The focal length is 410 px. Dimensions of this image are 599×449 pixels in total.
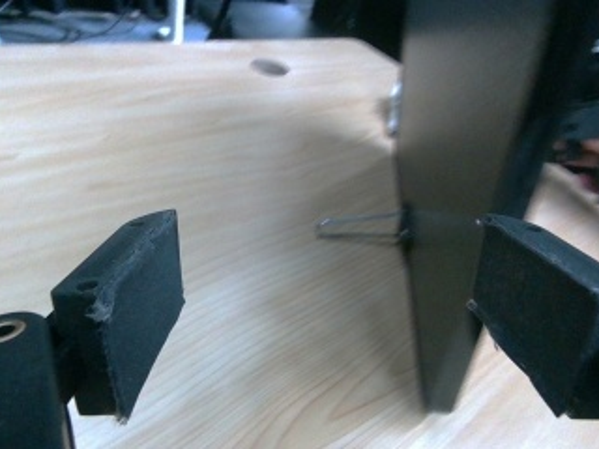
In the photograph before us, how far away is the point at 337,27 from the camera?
4.029ft

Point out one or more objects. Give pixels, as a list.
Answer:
- thin wire leg (356, 227)

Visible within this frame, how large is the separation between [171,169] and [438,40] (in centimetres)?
22.0

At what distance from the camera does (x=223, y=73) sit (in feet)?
1.600

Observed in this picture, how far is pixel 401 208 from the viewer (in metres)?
0.364

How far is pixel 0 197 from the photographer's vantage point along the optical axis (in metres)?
0.268

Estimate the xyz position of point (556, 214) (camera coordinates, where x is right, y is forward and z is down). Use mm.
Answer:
(276, 440, -11)

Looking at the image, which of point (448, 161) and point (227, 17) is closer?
point (448, 161)

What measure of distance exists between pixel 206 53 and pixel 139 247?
50.4 centimetres

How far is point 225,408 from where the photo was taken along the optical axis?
0.206 meters

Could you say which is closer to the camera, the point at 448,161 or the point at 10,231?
the point at 448,161

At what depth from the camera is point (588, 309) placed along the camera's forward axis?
0.068 metres

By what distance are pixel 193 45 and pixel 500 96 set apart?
0.468m

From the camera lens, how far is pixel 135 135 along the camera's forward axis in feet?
1.166

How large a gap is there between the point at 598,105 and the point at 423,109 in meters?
0.219

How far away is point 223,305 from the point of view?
0.251m

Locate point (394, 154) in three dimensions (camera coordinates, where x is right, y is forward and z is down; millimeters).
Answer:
(102, 444, -76)
